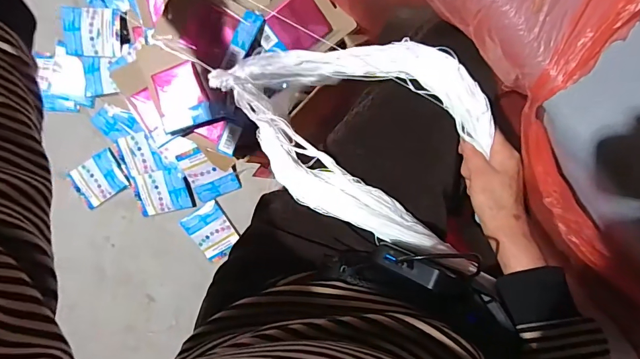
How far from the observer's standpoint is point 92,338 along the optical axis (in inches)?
43.19

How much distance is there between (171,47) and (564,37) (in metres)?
0.554

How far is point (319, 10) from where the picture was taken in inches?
24.82

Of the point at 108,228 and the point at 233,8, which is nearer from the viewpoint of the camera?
the point at 233,8

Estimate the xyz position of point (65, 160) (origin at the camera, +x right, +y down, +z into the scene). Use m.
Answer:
(-0.679, -0.050, 1.028)

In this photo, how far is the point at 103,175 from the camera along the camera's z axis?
104.6cm

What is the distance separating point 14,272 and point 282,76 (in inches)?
13.10

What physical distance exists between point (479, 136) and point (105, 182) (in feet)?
3.243

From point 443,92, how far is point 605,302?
0.301m

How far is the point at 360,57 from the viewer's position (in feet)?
1.515

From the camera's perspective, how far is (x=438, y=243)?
423 mm

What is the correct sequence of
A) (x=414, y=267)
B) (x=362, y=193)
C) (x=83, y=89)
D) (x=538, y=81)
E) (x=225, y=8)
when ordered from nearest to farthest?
1. (x=538, y=81)
2. (x=414, y=267)
3. (x=362, y=193)
4. (x=225, y=8)
5. (x=83, y=89)

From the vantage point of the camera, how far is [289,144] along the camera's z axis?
46.4 centimetres

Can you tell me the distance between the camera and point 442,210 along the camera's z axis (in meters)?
0.452

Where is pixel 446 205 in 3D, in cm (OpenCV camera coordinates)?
(15.2, 3.1, 46.1)

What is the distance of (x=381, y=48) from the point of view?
0.452m

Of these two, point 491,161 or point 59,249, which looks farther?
point 59,249

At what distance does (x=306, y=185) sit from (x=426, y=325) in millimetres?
193

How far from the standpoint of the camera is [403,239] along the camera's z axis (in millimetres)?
418

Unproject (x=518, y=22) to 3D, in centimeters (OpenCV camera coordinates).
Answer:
(14.1, -11.2, 27.3)

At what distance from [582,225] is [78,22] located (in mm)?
1122

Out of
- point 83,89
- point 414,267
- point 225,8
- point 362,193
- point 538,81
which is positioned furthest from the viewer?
point 83,89
